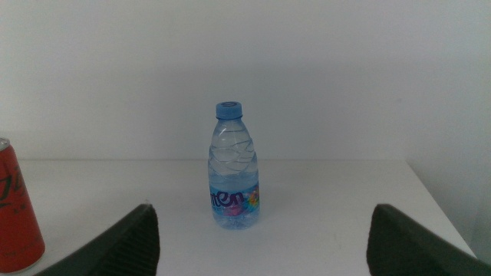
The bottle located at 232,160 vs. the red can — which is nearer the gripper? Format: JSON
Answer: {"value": "bottle"}
